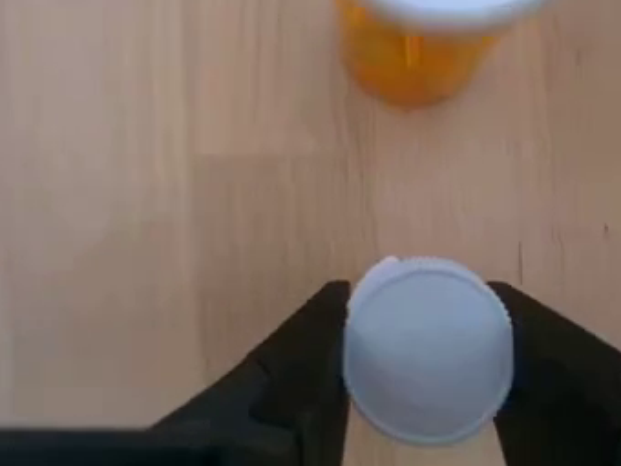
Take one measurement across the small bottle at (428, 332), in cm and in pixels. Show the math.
Physical span ≈ 2.7 cm
Edges: (428, 256), (428, 444)
Span in pixels = 444 - 256 = 188 px
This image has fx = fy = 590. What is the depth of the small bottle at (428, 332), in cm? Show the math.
Distance from the camera = focal length × physical span / span in pixels = 590 × 2.7 / 188 = 8.5 cm
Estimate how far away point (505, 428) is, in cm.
9.1
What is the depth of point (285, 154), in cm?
15.3
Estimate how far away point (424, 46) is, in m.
0.111
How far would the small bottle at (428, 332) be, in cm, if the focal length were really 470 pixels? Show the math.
Distance from the camera = focal length × physical span / span in pixels = 470 × 2.7 / 188 = 6.8 cm
